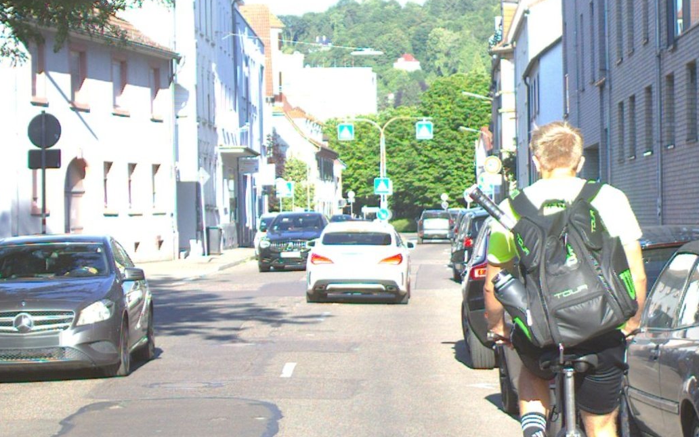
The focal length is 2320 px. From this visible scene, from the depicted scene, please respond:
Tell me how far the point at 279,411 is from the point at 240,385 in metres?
2.65

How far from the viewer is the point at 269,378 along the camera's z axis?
21.8 m

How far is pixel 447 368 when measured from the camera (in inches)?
942

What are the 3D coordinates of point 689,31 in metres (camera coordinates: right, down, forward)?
(5.81, -3.17, 39.69)

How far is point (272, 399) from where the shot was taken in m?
19.4

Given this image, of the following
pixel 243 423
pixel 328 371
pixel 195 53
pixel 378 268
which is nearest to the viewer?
pixel 243 423

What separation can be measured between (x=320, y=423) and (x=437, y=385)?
13.6ft

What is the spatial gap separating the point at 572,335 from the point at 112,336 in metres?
15.1

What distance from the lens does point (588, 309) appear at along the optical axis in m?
7.79

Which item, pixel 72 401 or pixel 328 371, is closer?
pixel 72 401

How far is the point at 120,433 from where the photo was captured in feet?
55.0

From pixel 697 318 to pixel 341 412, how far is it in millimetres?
6751

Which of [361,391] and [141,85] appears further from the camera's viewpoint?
[141,85]

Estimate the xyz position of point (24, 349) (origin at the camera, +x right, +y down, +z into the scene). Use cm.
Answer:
(-316, 127, 2262)

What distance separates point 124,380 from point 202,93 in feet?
185

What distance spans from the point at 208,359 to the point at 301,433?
27.8 ft

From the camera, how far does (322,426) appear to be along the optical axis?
17.2 metres

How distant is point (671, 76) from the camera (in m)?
43.6

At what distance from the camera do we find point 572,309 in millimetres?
7777

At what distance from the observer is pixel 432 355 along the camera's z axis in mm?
25629

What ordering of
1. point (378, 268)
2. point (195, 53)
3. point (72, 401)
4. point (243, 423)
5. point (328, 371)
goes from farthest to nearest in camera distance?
point (195, 53), point (378, 268), point (328, 371), point (72, 401), point (243, 423)

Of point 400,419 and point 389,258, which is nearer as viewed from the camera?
point 400,419

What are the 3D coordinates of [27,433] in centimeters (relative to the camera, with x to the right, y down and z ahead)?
(-239, 158, 1719)
